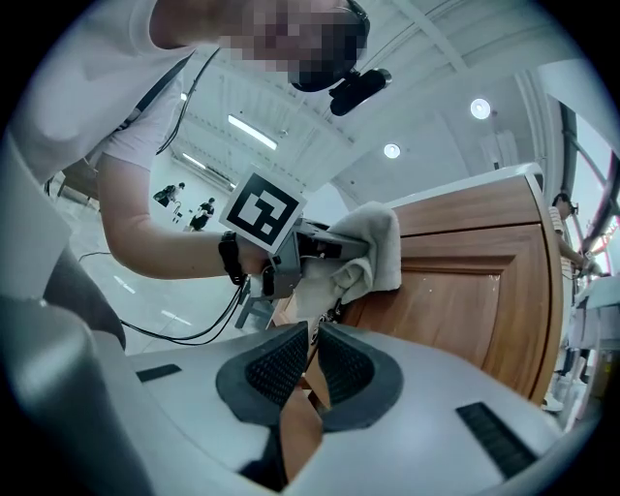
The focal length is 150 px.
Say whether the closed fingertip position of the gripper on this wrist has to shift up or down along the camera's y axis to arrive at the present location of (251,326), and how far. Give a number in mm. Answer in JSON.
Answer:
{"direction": "down", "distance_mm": 654}

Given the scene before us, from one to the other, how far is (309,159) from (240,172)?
3706mm

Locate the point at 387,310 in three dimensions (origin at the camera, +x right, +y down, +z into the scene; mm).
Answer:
(107, 88, 183)

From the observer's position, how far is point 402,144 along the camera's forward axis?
3.657 meters

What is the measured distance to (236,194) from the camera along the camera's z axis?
0.126m

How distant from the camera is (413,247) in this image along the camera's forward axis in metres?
0.189

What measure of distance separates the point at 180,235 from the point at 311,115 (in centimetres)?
298.8

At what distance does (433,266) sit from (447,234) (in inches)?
1.85

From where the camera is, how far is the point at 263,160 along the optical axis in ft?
12.910

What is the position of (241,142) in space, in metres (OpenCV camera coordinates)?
(-2.099, -3.131, 3.497)

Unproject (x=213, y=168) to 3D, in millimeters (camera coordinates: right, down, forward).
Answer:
(-4594, -3733, 5473)

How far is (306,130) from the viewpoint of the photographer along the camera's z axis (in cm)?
251.1

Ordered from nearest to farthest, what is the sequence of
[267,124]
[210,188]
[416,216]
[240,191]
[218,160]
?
[240,191] → [416,216] → [267,124] → [218,160] → [210,188]

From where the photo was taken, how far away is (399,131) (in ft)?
5.317

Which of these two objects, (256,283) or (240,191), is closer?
(240,191)

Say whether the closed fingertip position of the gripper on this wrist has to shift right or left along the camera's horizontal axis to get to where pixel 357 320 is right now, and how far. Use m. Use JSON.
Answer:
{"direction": "right", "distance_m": 0.081}

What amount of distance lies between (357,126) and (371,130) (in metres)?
0.260

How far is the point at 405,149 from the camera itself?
3767mm

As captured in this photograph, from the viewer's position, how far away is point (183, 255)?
15.3 cm

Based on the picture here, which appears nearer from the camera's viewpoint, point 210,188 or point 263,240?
point 263,240

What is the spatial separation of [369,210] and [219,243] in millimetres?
203

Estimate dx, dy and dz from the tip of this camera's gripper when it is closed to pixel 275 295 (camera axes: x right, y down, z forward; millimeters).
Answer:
(-46, 16, 94)

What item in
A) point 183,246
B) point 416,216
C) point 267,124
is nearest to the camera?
point 183,246

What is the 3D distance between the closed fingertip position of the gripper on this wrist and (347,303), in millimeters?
169

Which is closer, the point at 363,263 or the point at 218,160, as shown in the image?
the point at 363,263

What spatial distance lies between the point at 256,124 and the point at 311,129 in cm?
146.1

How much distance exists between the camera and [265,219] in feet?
0.455
